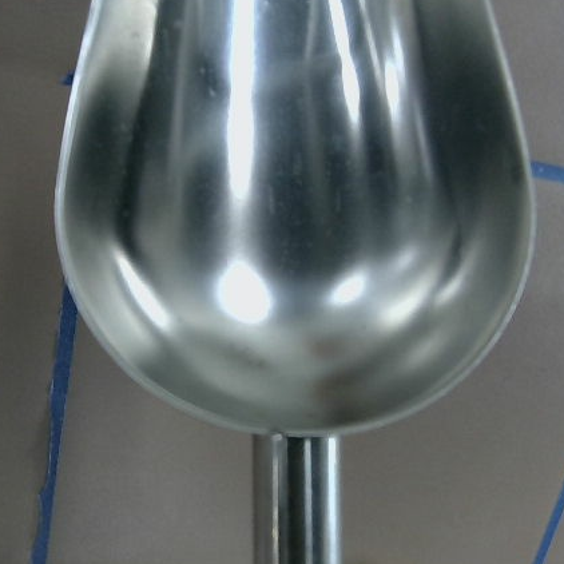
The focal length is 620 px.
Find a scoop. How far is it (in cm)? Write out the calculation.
Position in the image: (290, 182)
Endpoints: (76, 302), (516, 302)
Apparent size = 516 - 76 = 440 px
Real size ≈ 9.5 cm
Depth = focal length * real size / apparent size = 620 * 9.5 / 440 = 13.4 cm
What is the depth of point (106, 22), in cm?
14.6
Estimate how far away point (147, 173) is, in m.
0.137
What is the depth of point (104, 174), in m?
0.135
